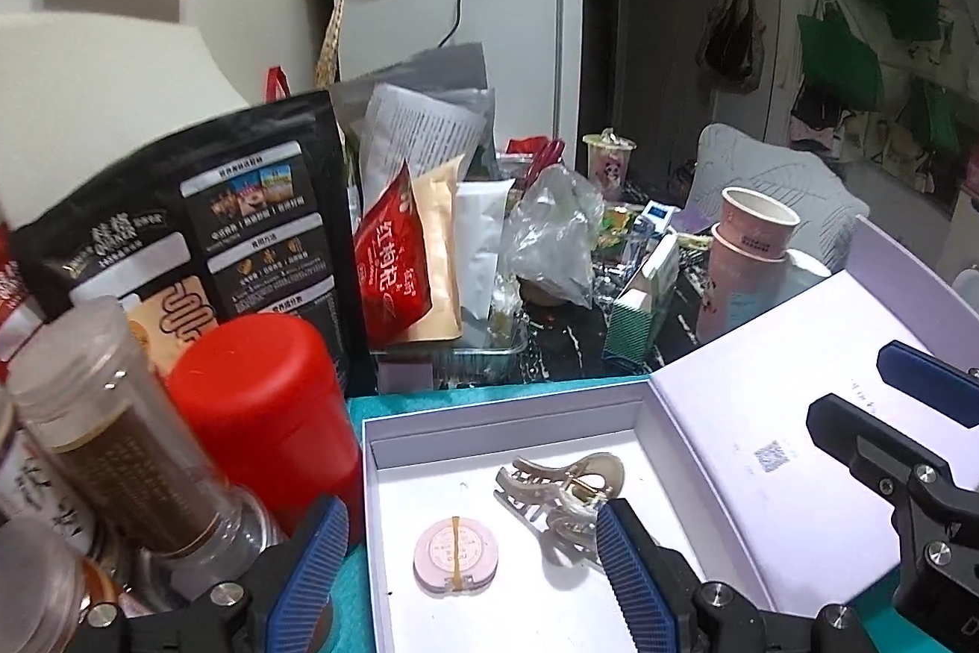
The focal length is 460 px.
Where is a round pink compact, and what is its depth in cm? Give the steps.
Pixel: (454, 552)
Edges: (415, 555), (498, 555)
Span in the image = 498 - 415 = 83 px
Physical span: about 5.4 cm
Depth = focal length * physical span / span in the image = 460 * 5.4 / 83 = 29.9 cm
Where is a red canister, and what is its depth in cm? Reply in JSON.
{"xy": [255, 390], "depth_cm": 20.9}
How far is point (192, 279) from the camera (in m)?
0.251
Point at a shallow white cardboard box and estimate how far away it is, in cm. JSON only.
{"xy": [728, 481], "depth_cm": 25.7}
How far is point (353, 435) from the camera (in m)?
0.284
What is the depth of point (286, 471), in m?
0.229
